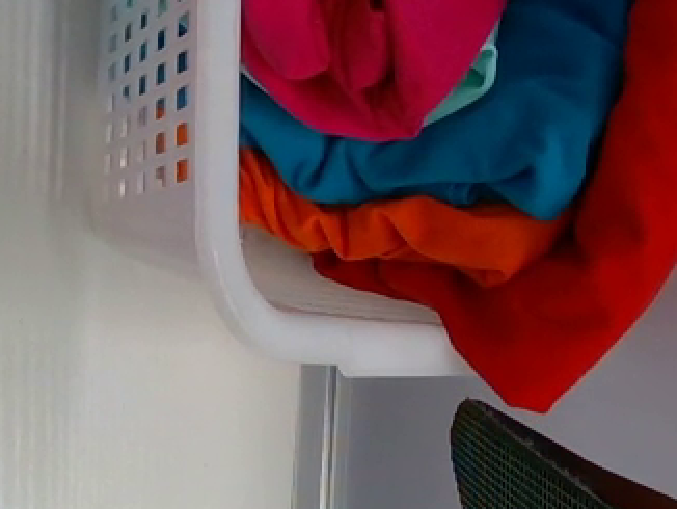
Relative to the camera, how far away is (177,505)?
321 mm

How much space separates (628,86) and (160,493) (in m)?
0.224

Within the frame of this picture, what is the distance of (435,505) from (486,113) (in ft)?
0.770

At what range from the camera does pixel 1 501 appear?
0.260 m

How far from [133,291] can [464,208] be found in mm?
127

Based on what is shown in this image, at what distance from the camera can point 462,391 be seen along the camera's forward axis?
1.442ft

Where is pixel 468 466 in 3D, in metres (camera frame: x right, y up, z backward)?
(0.023, -0.037, -0.145)

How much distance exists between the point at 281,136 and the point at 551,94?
9.4 cm

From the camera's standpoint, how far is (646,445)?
38.7 cm

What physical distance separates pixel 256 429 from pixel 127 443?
0.235 feet

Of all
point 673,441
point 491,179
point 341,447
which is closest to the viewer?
point 491,179

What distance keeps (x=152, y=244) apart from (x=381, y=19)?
0.308 feet

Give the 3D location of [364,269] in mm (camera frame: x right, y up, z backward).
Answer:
(10, -6, -344)

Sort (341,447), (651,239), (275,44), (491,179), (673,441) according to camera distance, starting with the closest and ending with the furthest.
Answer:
(275,44)
(651,239)
(491,179)
(673,441)
(341,447)

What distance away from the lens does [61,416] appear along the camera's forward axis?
11.00 inches

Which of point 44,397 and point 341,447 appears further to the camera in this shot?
point 341,447

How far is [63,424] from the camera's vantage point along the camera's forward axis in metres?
0.280

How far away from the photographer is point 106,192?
0.273m

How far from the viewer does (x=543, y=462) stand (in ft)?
0.377

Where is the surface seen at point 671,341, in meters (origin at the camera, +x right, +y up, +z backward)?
(0.149, -0.040, -0.387)

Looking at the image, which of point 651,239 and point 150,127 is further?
point 651,239

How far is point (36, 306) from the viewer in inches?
10.77

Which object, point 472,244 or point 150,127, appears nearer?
point 150,127
